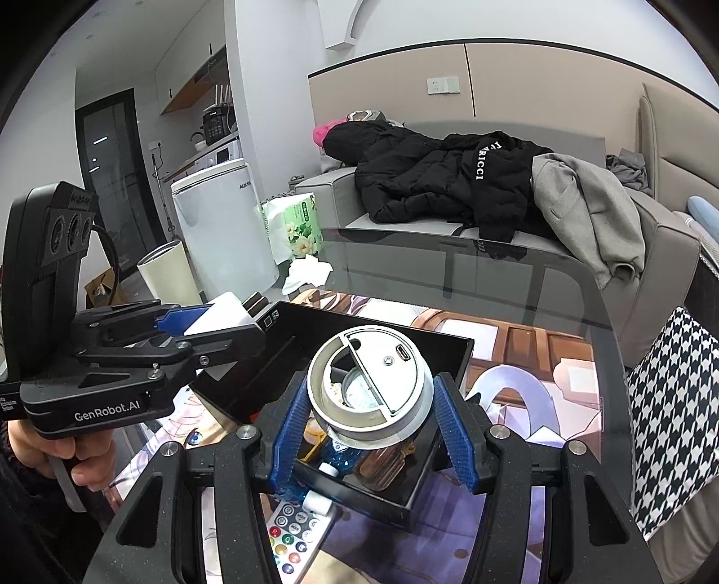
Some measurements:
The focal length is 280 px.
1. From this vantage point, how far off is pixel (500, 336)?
27.6 centimetres
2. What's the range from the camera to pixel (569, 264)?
39.4 centimetres
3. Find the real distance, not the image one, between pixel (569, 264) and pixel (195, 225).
61.7 centimetres
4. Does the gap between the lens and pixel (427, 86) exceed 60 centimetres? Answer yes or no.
Yes
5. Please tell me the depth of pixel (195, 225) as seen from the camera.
33.4 centimetres
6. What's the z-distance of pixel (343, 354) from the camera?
12.1 centimetres
